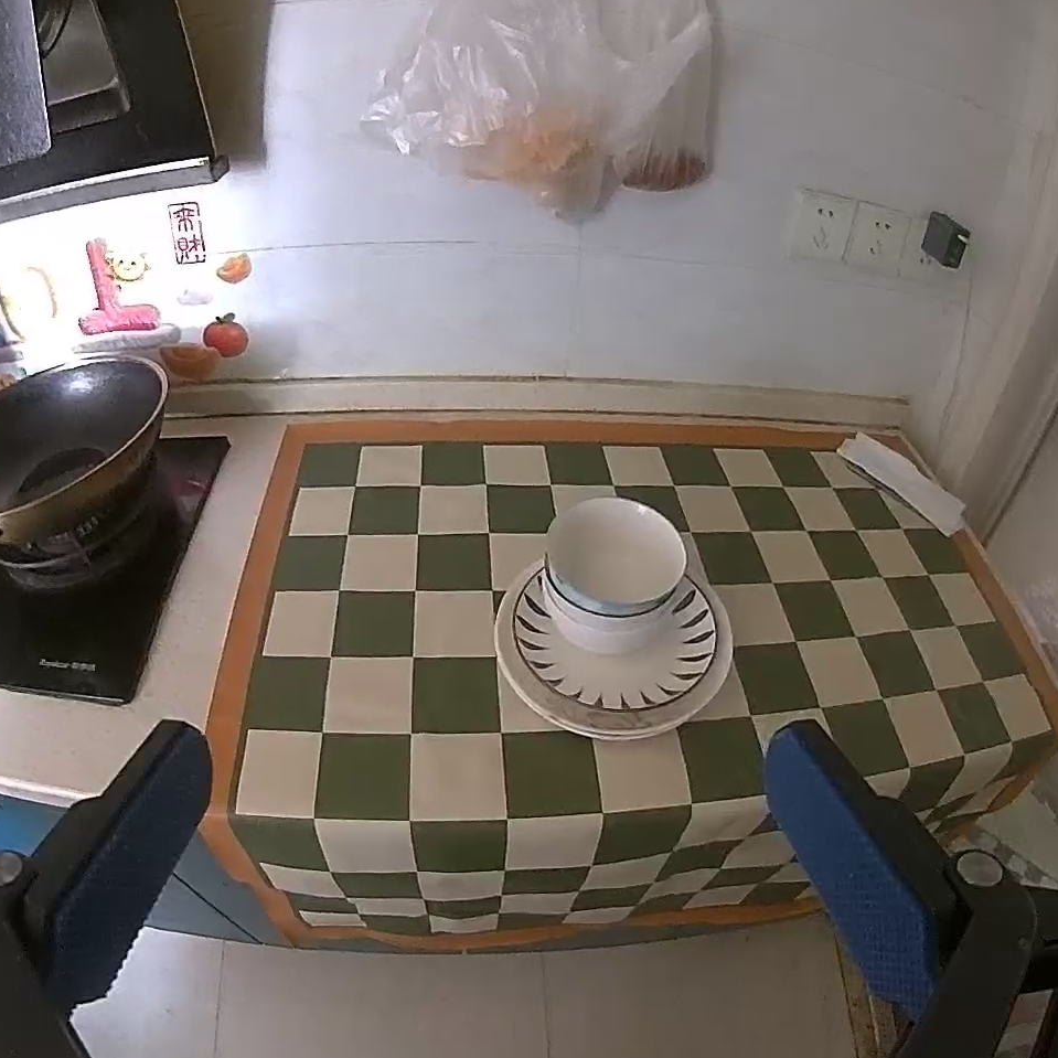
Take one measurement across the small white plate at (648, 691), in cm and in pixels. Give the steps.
Real size ≈ 20.1 cm
Edge pixels: (496, 642), (729, 667)
Apparent size = sqrt((729 - 496)^2 + (667 - 642)^2) = 234 px
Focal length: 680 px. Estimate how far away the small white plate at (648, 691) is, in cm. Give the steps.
Depth = focal length * real size / apparent size = 680 * 20.1 / 234 = 58.4 cm
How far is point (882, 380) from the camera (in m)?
0.87
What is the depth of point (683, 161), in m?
0.63
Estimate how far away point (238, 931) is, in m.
0.82
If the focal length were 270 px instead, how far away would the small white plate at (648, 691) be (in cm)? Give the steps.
Depth = focal length * real size / apparent size = 270 * 20.1 / 234 = 23.2 cm
